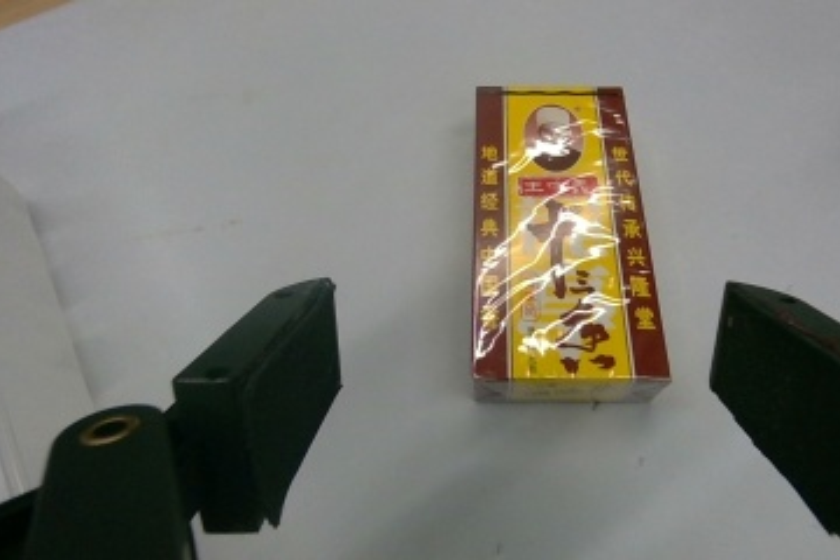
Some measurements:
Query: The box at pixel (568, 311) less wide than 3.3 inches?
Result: Yep
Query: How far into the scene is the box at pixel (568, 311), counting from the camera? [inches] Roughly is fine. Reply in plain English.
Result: The distance between the lens and the box at pixel (568, 311) is 6 inches.
